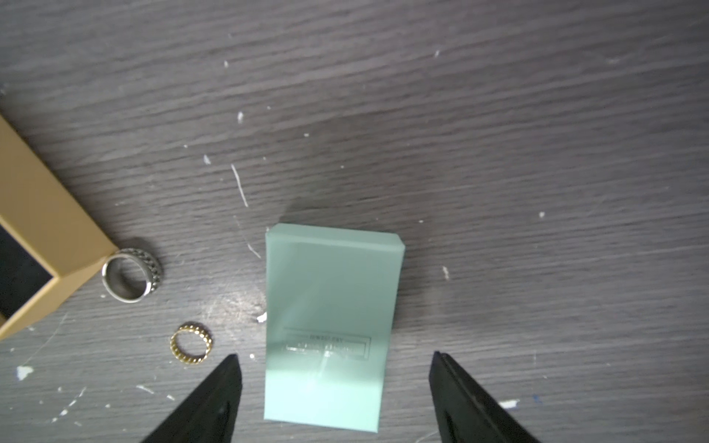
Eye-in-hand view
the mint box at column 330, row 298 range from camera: 9.3 cm
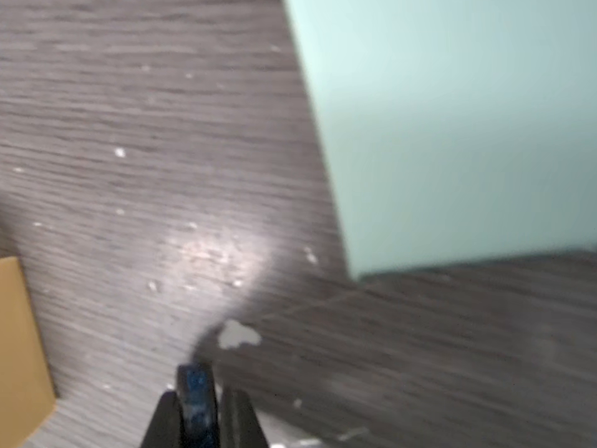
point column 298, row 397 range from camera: 10.5 cm
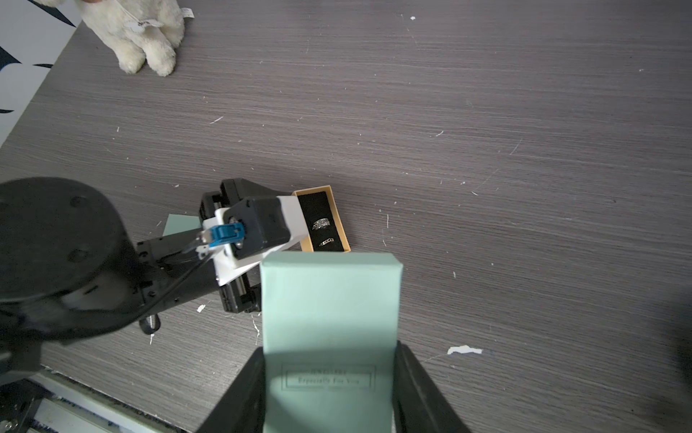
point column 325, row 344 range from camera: 8.3 cm
